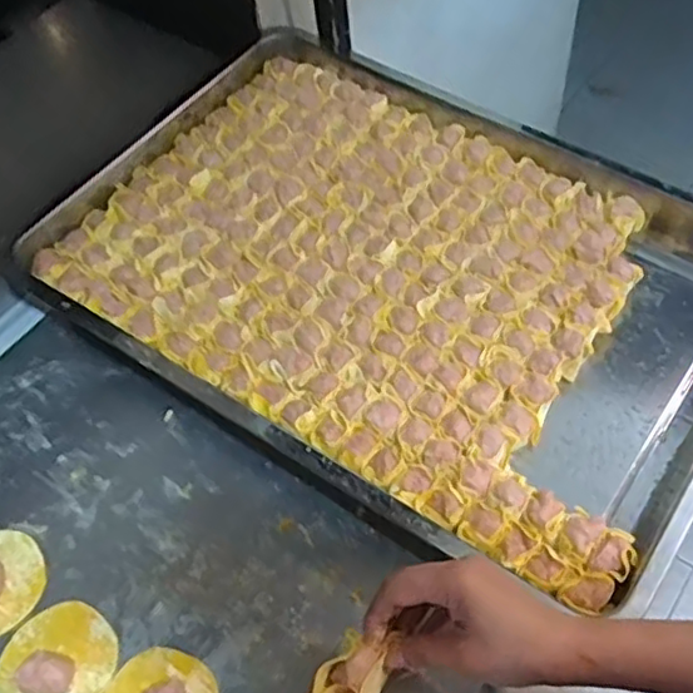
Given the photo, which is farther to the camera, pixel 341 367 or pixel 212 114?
pixel 212 114

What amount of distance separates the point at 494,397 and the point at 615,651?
8.94 inches

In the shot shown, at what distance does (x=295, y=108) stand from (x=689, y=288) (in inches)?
16.22

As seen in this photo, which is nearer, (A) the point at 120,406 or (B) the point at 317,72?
(A) the point at 120,406

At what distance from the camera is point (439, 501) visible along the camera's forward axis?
0.513 metres

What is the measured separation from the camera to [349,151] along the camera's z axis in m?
0.724

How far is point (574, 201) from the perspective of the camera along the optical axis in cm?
66.2

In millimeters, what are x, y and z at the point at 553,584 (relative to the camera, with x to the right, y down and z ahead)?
(137, 158, 470)

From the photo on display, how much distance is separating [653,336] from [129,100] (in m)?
0.650

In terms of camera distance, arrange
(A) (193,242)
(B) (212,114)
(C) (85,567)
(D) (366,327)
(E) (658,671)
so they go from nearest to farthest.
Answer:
(E) (658,671), (C) (85,567), (D) (366,327), (A) (193,242), (B) (212,114)

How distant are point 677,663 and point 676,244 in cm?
39.0

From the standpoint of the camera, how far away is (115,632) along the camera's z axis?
51.8cm

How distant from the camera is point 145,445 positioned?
0.601 meters

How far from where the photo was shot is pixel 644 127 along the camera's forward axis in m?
1.953

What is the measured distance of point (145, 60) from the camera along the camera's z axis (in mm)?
932

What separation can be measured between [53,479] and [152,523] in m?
0.090

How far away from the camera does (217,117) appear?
76.8cm

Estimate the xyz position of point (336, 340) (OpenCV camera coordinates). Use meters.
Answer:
(-0.007, -0.004, 0.601)

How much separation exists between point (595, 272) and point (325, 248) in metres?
0.230

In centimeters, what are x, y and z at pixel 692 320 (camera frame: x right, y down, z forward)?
(29.3, -2.3, 60.9)

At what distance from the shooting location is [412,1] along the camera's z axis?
1384 millimetres

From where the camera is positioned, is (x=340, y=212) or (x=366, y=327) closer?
(x=366, y=327)

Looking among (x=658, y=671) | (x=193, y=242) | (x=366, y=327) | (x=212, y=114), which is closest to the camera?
(x=658, y=671)
